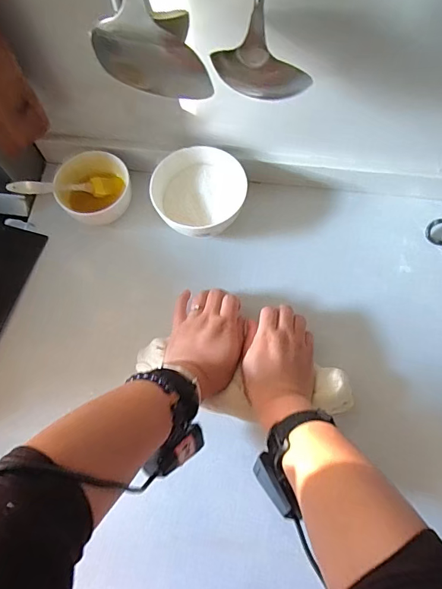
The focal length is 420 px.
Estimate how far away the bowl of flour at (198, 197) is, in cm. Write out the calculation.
Edges: (148, 190), (248, 190)
Actual span across the view ≈ 14.0 cm
Span in the image = 248 - 148 = 100 px
Distance from the camera = focal length · actual span / span in the image = 420 · 14.0 / 100 = 58.8 cm
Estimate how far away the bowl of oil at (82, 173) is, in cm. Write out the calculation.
Edges: (53, 194), (131, 193)
Actual span across the view ≈ 11.5 cm
Span in the image = √((131 - 53)² + (194 - 193)²) = 78 px
Distance from the camera = focal length · actual span / span in the image = 420 · 11.5 / 78 = 61.9 cm
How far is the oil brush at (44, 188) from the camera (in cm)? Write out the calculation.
Edges: (7, 190), (125, 184)
Actual span across the view ≈ 16.9 cm
Span in the image = √((125 - 7)² + (190 - 184)²) = 118 px
Distance from the camera = focal length · actual span / span in the image = 420 · 16.9 / 118 = 60.2 cm
